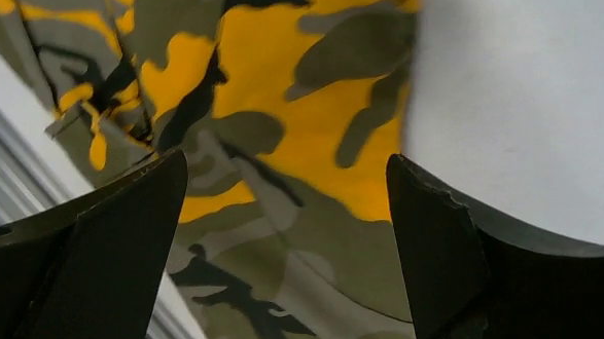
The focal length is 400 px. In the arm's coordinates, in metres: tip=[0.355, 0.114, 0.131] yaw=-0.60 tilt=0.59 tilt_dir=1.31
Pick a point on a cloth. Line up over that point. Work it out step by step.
Cloth: pixel (198, 9)
Going straight down, the gripper lands at: (329, 92)
Gap right in the picture ≈ -0.086 m
Gap up in the picture ≈ 0.046 m
Picture right, in the arm's axes = (cos(yaw), sin(yaw)) = (cos(-0.60), sin(-0.60)) = (0.825, -0.565)
Picture up, in the arm's axes = (-sin(yaw), cos(yaw)) = (0.565, 0.825)
Move = gap right * picture right + gap up * picture up = -0.086 * (0.825, -0.565) + 0.046 * (0.565, 0.825) = (-0.045, 0.087) m
Target = tip + move = (0.355, 0.114) + (-0.045, 0.087) = (0.310, 0.201) m
Length of the move = sqrt((-0.045)^2 + 0.087^2) = 0.098 m
Lined up to begin with (within 0.02 m)? 0.098 >= 0.02, so no
